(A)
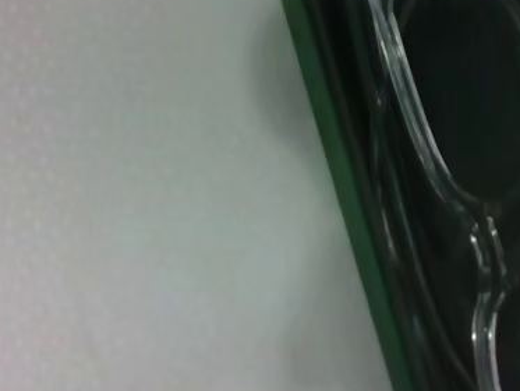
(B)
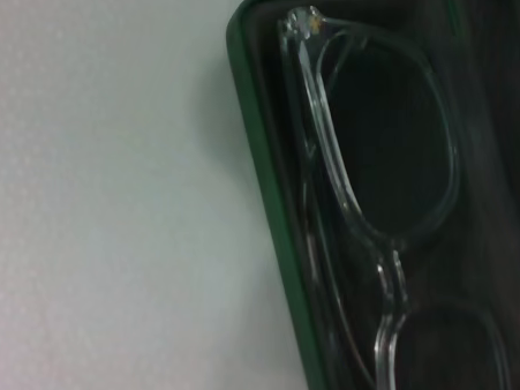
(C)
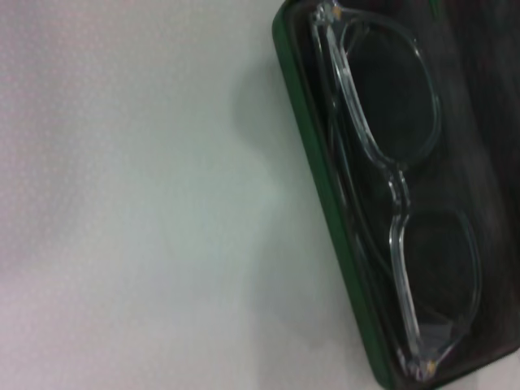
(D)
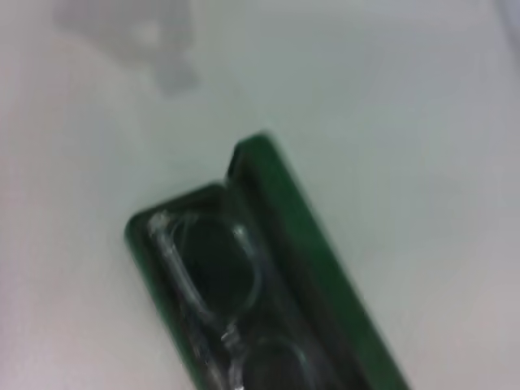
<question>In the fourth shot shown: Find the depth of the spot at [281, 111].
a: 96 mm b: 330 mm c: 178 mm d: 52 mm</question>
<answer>b</answer>
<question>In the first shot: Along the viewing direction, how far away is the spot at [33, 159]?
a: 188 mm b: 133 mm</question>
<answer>a</answer>
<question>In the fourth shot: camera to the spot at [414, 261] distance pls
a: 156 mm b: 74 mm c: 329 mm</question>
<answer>c</answer>
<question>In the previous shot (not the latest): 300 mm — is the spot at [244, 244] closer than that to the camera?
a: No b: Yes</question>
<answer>b</answer>
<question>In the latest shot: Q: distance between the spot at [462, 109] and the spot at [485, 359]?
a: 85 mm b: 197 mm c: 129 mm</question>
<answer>b</answer>
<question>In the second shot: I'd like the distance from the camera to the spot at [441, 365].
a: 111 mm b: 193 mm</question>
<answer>b</answer>
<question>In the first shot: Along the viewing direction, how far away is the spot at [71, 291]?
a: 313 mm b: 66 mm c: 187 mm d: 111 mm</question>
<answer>c</answer>
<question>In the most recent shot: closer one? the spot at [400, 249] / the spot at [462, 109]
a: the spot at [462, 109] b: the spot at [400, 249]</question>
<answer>b</answer>
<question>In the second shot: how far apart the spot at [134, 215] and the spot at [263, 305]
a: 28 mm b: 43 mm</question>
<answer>b</answer>
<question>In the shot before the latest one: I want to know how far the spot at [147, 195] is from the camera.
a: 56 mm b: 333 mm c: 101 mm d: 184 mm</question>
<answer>d</answer>
